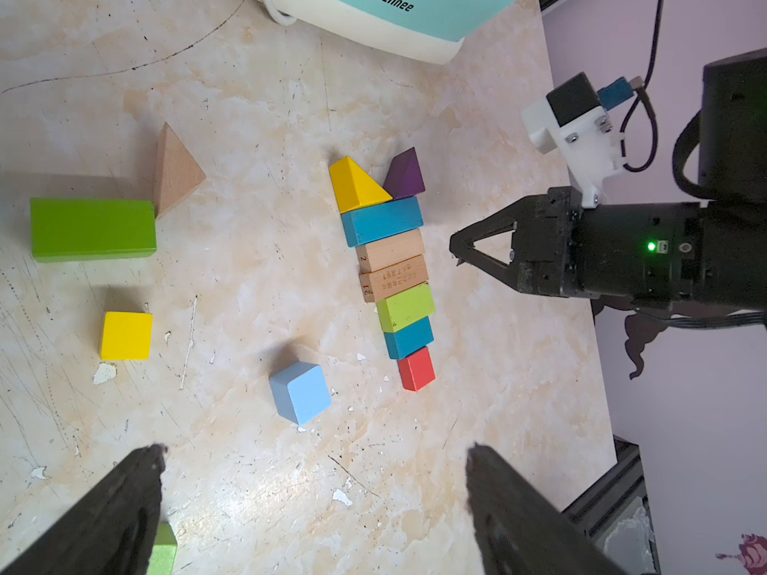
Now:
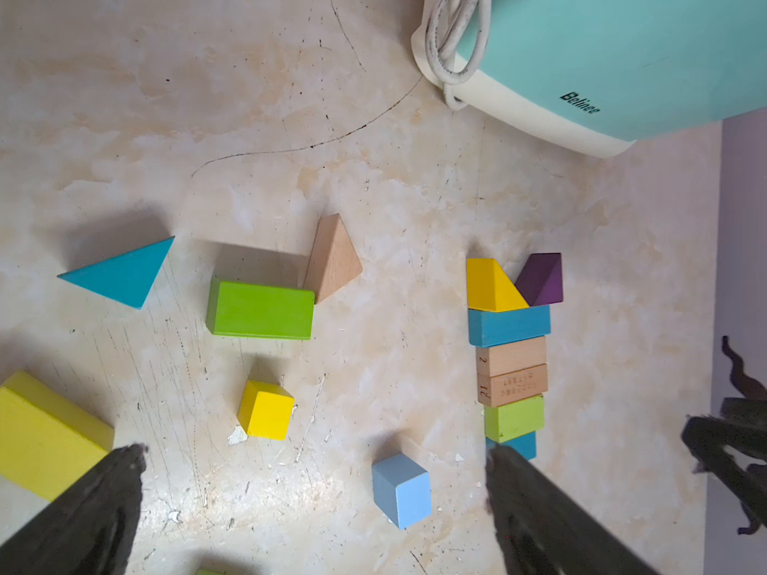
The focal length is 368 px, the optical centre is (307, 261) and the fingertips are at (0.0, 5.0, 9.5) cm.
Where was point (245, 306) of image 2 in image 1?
[68, 224]
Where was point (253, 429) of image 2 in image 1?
[107, 353]
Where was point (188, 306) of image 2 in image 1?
[11, 244]
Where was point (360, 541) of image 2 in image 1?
[271, 456]
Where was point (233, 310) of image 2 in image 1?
[53, 229]
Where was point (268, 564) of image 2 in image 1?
[167, 501]
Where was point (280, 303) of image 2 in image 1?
[113, 218]
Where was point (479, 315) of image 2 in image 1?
[349, 216]
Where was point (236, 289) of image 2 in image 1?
[50, 204]
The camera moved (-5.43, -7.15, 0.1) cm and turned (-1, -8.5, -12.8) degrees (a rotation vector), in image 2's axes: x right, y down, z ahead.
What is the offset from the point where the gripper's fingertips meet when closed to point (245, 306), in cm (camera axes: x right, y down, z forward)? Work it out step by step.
In image 1: (68, 224)
Lens distortion: small
Corrected for the turn = (68, 224) rotated by (1, 8.5, 12.8) degrees = (152, 178)
Parallax in y = 178 - 306 = -128 px
Pixels from centre = 178 - 261 = -83 px
Depth = (focal length · move down - pixels from centre · move ahead) / parallax = (368 · (-7.15) - (-83) · 0.1) / (-128) = (-2631.2 - (-8.3)) / (-128) = -2622.9 / (-128) = 20.5 cm
Right of the camera = (x - centre x) · depth / focal length = (245 - 307) · 20.5 / 368 = -3.5 cm
Down from the camera = (y - centre y) · depth / focal length = (306 - 261) · 20.5 / 368 = 2.5 cm
From the fingertips = (right, down, depth) - fingertips = (-3.5, 2.5, 20.5) - (0.0, 5.0, 9.5) = (-3.5, -2.5, 11.0) cm
Between the fingers? no
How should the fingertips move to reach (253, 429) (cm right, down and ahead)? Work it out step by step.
In image 1: (107, 353)
Lens distortion: small
Corrected for the turn = (107, 353) rotated by (1, 8.5, 12.8) degrees = (160, 303)
Parallax in y = 303 - 429 = -126 px
Pixels from centre = 303 - 261 = 42 px
Depth = (focal length · move down - pixels from centre · move ahead) / parallax = (368 · (-7.15) - 42 · 0.1) / (-126) = (-2631.2 - 4.2) / (-126) = -2635.4 / (-126) = 20.9 cm
Right of the camera ≈ -3.0 cm
Down from the camera ≈ 8.9 cm
From the fingertips = (right, down, depth) - fingertips = (-3.0, 8.9, 20.9) - (0.0, 5.0, 9.5) = (-3.0, 3.9, 11.4) cm
Between the fingers? no
